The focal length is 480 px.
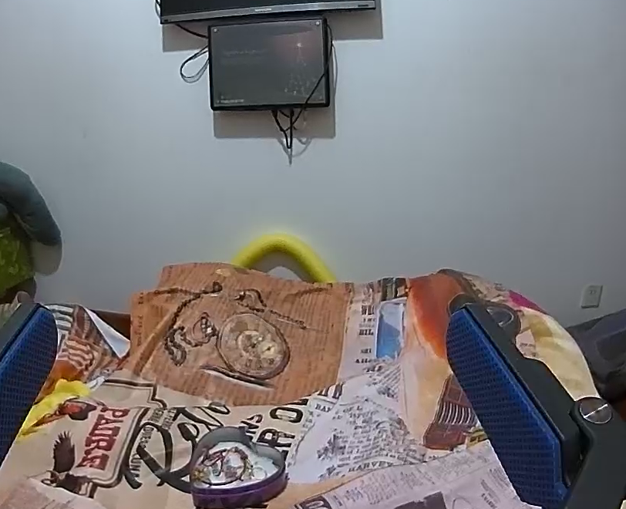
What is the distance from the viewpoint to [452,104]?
1.479m

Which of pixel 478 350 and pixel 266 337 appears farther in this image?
pixel 266 337

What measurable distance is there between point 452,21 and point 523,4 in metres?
0.281

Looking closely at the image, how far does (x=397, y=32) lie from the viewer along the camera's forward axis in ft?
4.677

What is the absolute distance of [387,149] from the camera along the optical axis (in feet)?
5.060

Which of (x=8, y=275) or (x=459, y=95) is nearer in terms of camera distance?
(x=459, y=95)

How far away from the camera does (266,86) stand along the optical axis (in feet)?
4.733

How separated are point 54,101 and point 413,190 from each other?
139.0 cm

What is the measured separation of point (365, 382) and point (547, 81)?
1.302 meters

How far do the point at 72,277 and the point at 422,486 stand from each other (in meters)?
1.747

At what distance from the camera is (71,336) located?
1.090 metres

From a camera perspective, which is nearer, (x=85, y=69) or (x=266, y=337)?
(x=266, y=337)

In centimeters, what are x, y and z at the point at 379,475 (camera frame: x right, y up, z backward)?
(7.2, -22.4, -44.3)

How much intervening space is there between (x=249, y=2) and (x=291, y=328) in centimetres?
106.6

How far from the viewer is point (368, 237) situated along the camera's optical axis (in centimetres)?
163.7

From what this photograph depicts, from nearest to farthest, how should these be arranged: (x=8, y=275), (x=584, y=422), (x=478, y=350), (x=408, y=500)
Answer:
(x=584, y=422) → (x=478, y=350) → (x=408, y=500) → (x=8, y=275)

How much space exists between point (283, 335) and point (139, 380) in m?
0.269

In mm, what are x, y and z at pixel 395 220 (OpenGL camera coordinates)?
(280, 112, -1612)

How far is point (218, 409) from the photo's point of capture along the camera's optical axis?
2.122ft

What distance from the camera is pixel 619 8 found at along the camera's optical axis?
1.312m

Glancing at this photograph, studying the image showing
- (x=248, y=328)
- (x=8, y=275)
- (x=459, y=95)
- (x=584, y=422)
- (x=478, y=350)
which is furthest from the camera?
(x=8, y=275)

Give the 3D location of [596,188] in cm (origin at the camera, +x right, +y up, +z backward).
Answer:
(104.6, 19.3, -151.4)

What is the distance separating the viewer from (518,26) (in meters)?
1.379
